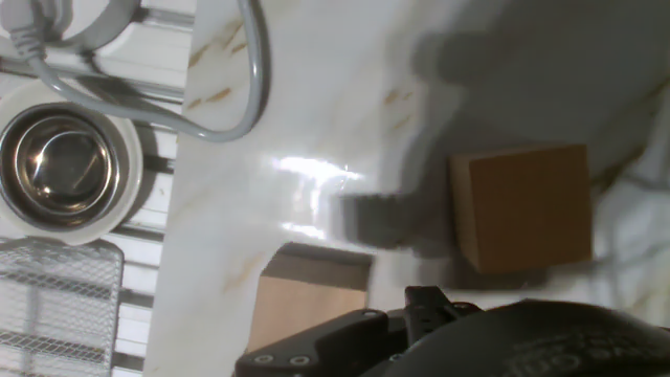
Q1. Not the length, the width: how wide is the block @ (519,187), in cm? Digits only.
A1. 7.4

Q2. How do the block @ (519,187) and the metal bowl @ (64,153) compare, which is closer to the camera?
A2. block

